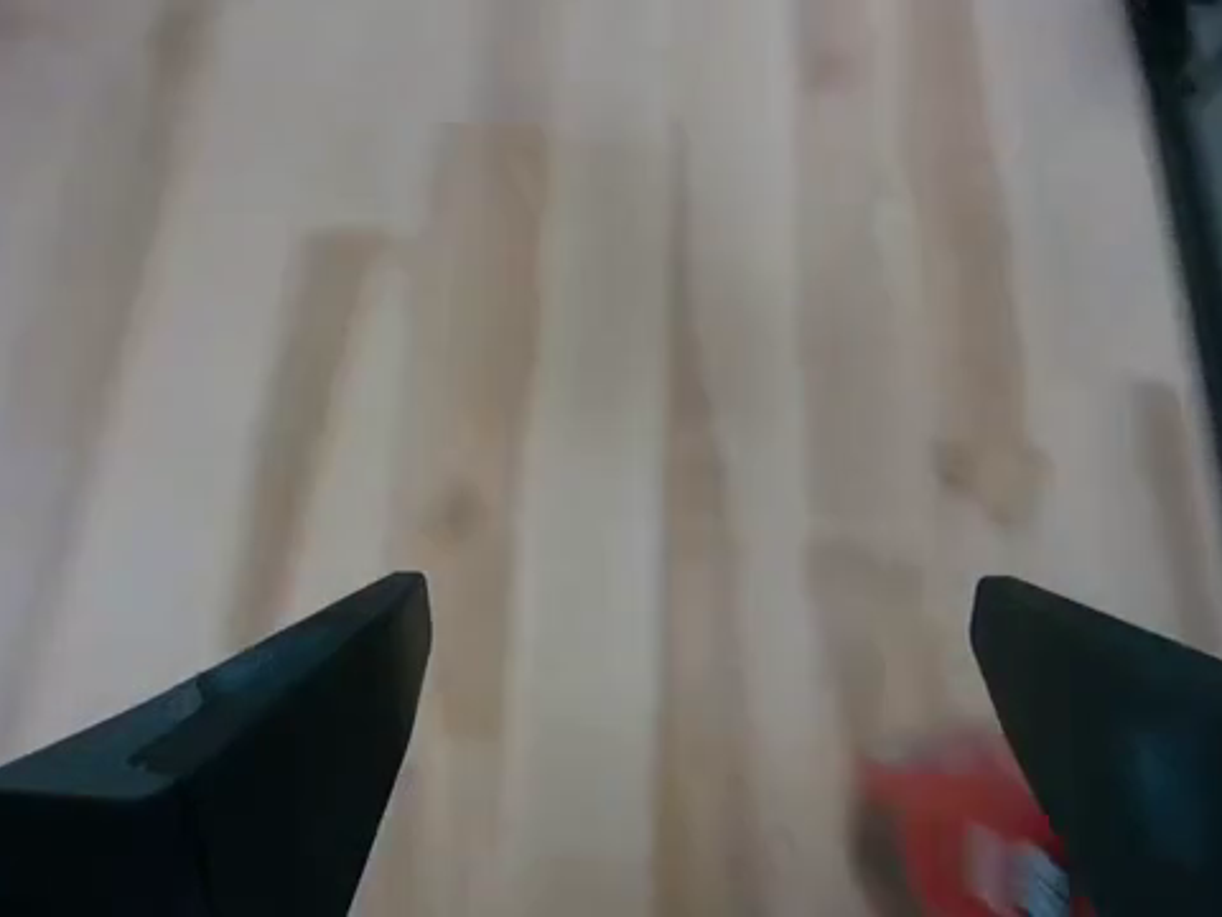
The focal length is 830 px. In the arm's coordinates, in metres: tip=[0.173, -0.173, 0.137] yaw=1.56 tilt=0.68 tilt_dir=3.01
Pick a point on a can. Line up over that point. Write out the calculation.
Can: at (966, 829)
Spot straight below the gripper: (617, 686)
Gap right in the image ≈ 0.066 m
Gap up in the image ≈ -0.034 m
Image right, in the arm's axes = (cos(yaw), sin(yaw)) = (cos(1.56), sin(1.56)) = (0.011, 1.000)
Image up, in the arm's axes = (-sin(yaw), cos(yaw)) = (-1.000, 0.011)
Move = gap right × image right + gap up × image up = 0.066 × (0.011, 1.000) + (-0.034) × (-1.000, 0.011) = (0.035, 0.066) m
Goal = tip + move = (0.173, -0.173) + (0.035, 0.066) = (0.208, -0.107) m
Distance to move = √(0.035² + 0.066²) = 0.075 m
Lined up before the move (within 0.02 m)? 0.075 ≥ 0.02, so no
